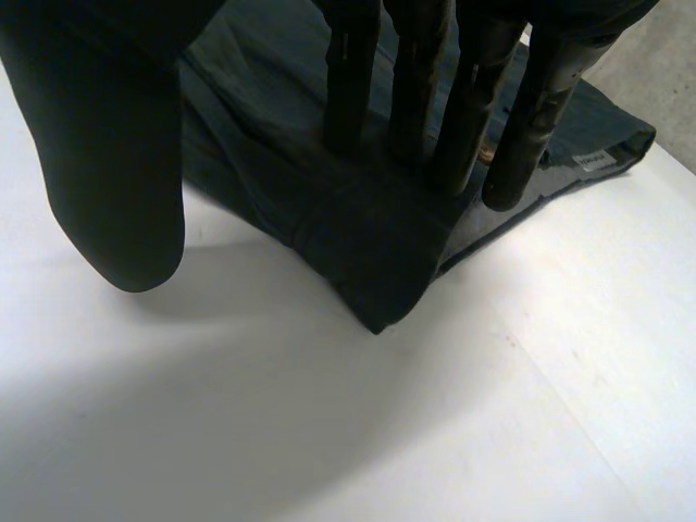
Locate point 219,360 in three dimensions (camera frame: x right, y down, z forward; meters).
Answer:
(-0.037, 0.031, 0.128)

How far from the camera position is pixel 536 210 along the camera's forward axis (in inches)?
9.67

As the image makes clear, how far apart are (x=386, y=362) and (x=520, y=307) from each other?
73mm

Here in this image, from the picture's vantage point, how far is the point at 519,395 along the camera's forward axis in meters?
0.15

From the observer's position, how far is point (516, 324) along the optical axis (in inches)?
6.91

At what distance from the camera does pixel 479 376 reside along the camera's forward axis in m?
0.15

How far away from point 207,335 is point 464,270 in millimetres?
110

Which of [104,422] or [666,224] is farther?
[666,224]

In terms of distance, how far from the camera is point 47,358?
11.4 cm

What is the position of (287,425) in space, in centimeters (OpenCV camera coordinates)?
(-1.6, 4.9, 12.3)

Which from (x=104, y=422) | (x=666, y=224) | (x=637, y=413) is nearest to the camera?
(x=104, y=422)

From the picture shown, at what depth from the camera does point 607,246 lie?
0.818ft

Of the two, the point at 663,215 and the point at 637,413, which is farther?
the point at 663,215

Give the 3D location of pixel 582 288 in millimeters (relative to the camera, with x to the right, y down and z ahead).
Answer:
(117, 15, 210)

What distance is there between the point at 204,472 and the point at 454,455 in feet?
0.25

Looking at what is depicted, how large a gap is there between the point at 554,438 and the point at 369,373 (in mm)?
71

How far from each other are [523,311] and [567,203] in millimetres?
122

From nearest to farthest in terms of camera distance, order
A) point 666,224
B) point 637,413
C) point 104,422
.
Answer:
1. point 104,422
2. point 637,413
3. point 666,224

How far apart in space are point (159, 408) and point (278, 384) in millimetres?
34

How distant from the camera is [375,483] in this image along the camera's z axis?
0.401 ft

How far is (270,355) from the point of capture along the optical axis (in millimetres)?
134

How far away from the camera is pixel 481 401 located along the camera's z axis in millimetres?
148

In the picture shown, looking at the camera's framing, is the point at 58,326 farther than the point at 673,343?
No
